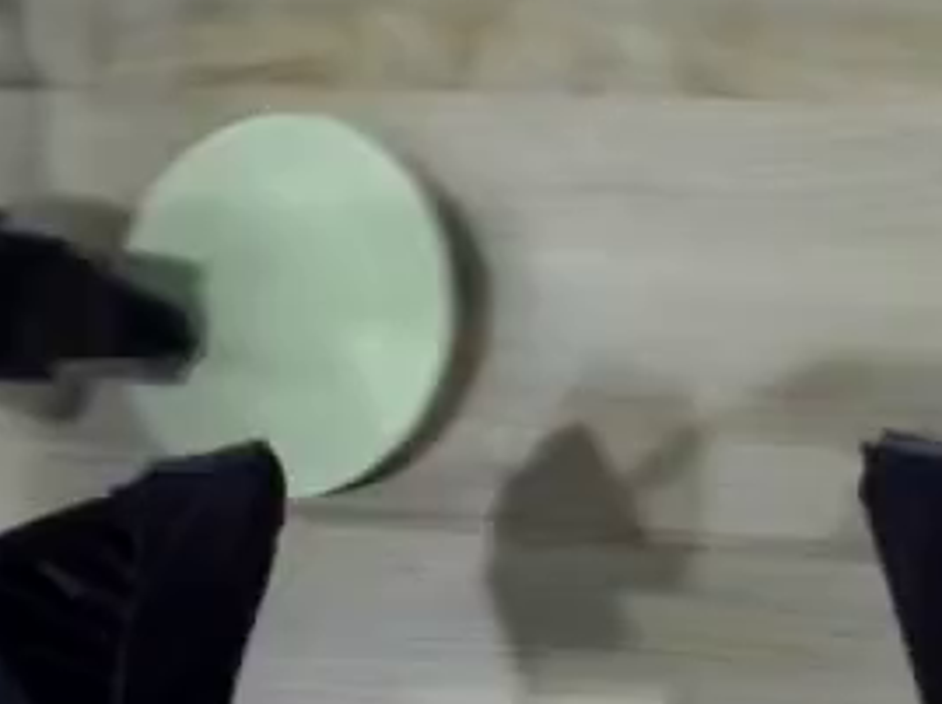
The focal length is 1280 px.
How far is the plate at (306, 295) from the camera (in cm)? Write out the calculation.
True size ≈ 11.8 cm
Edge pixels: (287, 113), (303, 494)
Apparent size = √((303 - 287)² + (494 - 113)²) = 381 px
Depth = focal length × true size / apparent size = 1280 × 11.8 / 381 = 39.6 cm
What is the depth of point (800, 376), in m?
0.377
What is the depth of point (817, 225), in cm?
38.0
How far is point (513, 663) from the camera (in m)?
0.381
